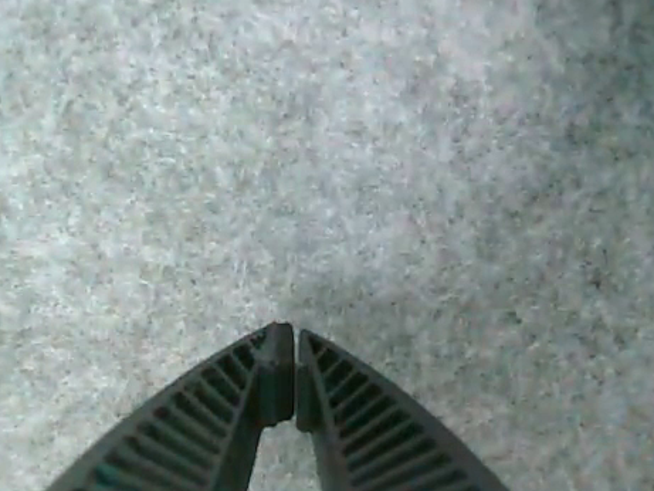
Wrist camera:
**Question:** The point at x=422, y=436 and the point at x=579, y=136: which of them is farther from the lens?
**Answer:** the point at x=579, y=136

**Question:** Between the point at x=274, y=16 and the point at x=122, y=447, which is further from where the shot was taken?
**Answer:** the point at x=274, y=16

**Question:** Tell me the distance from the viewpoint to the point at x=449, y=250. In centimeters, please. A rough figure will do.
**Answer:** approximately 14 centimeters

